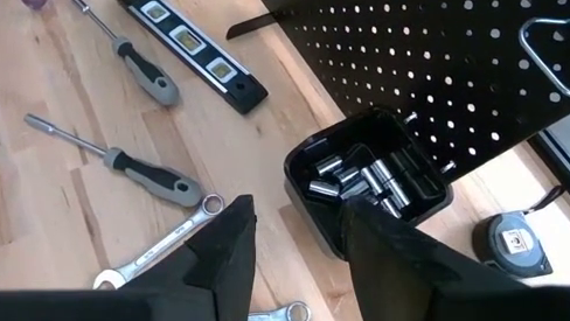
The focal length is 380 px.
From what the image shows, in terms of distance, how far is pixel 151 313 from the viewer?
35mm

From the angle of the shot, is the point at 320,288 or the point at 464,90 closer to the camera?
the point at 464,90

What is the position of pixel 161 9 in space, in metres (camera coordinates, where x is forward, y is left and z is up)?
(0.450, 0.151, 0.185)

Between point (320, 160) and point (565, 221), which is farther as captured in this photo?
point (565, 221)

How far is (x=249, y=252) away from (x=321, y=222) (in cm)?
23.3

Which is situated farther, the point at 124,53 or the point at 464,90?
the point at 124,53

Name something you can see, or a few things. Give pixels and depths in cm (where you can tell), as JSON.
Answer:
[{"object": "black level", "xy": [193, 46], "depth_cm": 43.6}, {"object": "silver wrench", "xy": [161, 249]}]

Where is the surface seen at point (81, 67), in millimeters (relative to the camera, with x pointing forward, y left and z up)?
(418, 234, 107)

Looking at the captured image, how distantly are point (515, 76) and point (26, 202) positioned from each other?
1.400 ft

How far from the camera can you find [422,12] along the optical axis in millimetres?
297

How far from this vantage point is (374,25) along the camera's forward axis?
0.343 meters

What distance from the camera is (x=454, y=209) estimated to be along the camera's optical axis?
424 mm

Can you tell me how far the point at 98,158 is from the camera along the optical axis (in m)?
0.382

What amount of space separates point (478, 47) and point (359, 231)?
0.235 meters

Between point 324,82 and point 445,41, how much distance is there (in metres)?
0.174

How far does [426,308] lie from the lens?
63mm

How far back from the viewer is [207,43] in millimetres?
440

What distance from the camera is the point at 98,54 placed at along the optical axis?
0.427 m
